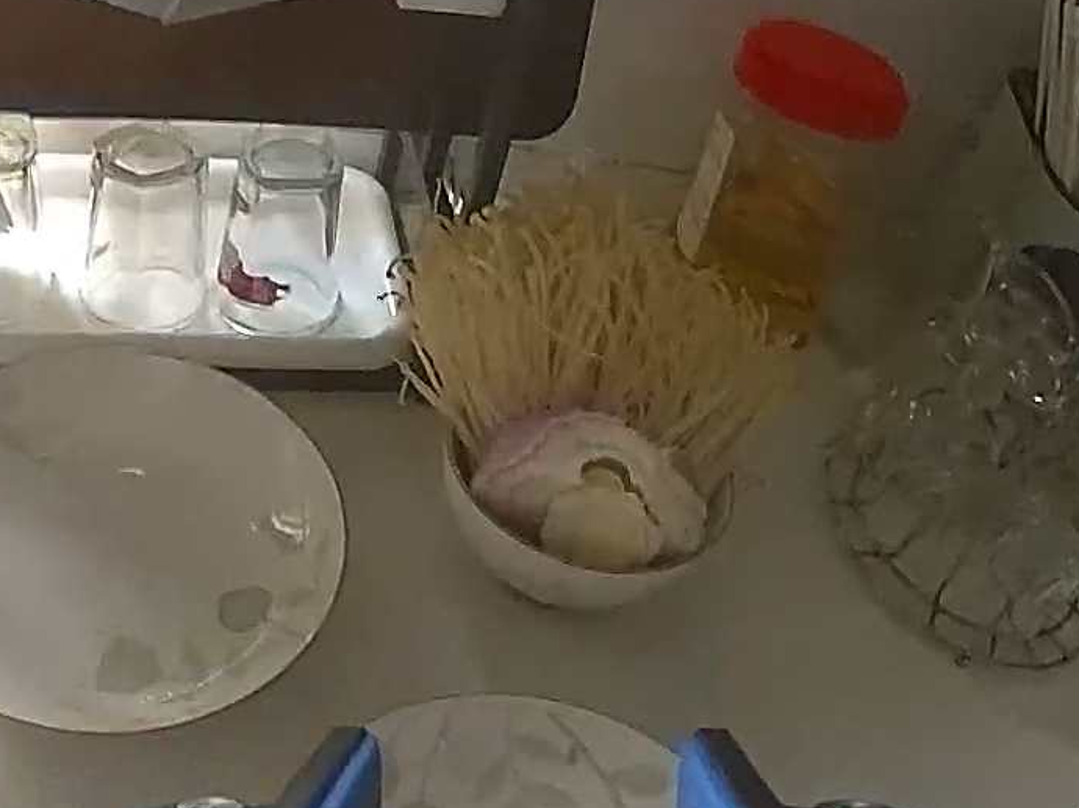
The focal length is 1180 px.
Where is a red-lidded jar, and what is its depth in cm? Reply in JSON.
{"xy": [817, 99], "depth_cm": 54.3}
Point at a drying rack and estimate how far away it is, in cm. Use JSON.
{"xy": [452, 91], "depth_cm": 48.6}
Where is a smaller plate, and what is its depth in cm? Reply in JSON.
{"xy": [105, 536], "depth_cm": 44.8}
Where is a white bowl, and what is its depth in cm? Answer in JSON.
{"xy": [521, 564], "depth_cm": 43.7}
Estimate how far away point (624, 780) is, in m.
0.41
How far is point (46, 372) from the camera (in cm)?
45.8
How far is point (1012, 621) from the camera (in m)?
0.55
